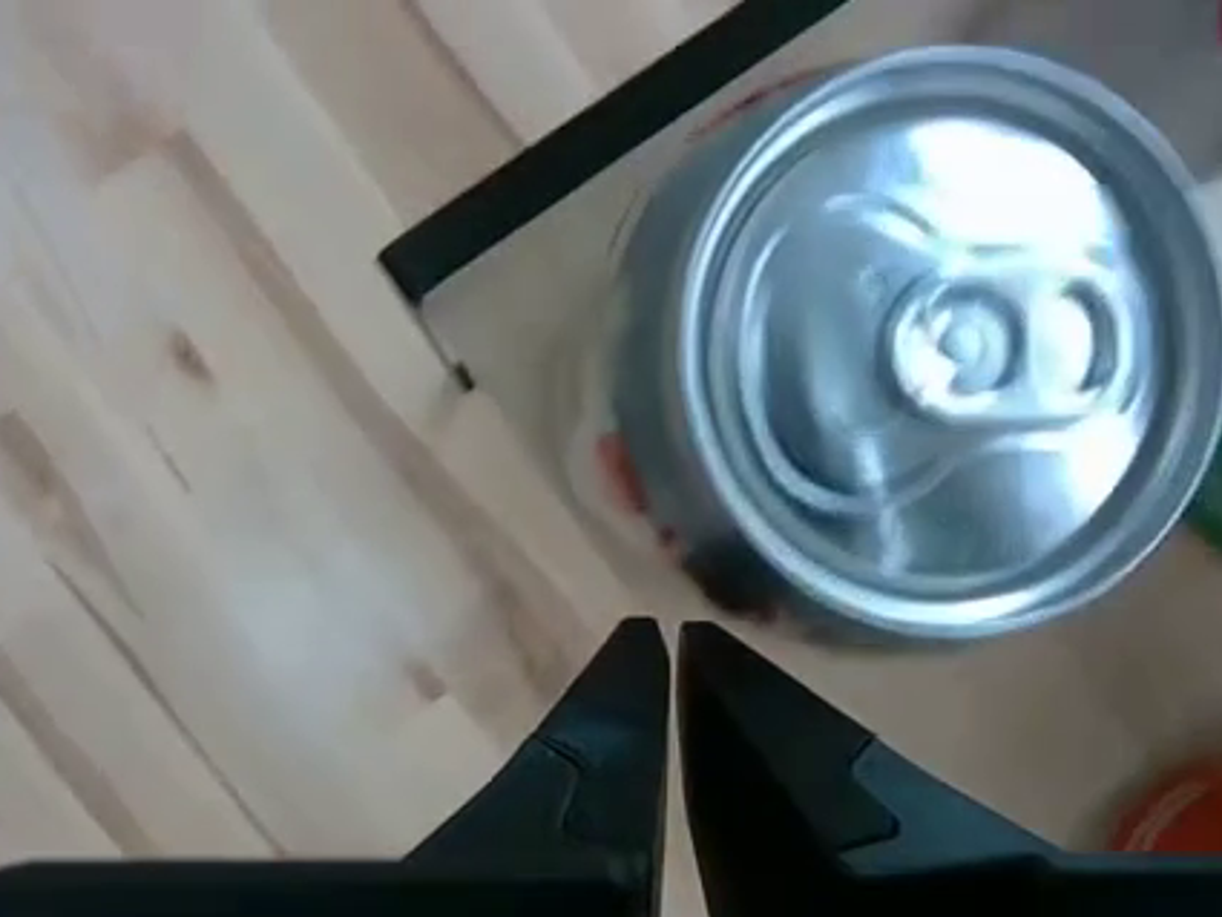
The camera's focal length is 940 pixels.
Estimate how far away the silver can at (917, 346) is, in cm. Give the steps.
Actual span: about 5.5 cm
Opposite edges: (839, 73), (999, 631)
Span in the image = sqrt((999 - 839)^2 + (631 - 73)^2) = 580 px
Distance = focal length * actual span / span in the image = 940 * 5.5 / 580 = 8.9 cm
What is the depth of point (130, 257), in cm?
33.1
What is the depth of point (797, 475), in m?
0.088
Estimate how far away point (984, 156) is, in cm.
8.9
